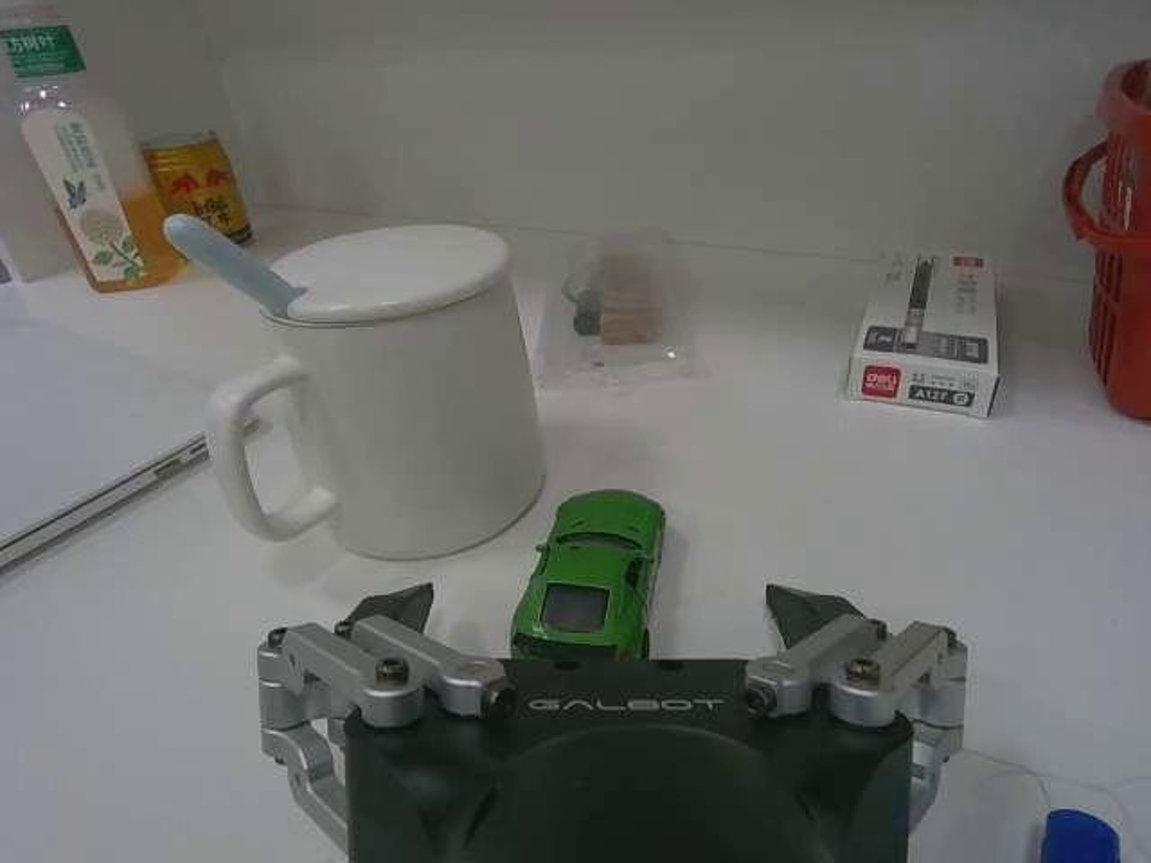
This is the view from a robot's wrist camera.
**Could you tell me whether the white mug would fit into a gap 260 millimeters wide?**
Yes

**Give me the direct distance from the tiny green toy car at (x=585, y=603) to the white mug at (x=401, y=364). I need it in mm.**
~89 millimeters

